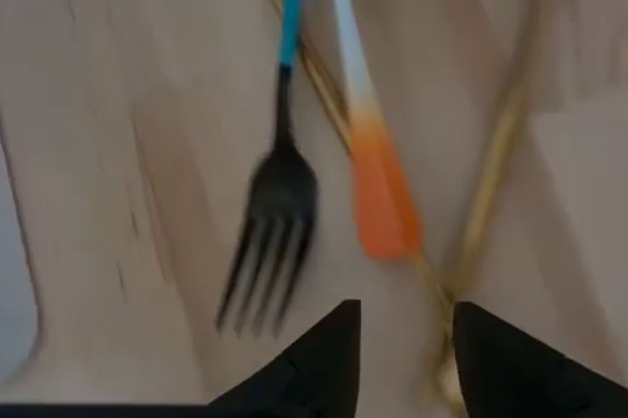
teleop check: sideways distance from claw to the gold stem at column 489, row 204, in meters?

0.03 m to the right, more or less.

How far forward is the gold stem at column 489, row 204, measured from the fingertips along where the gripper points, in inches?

2 in along the approach axis.

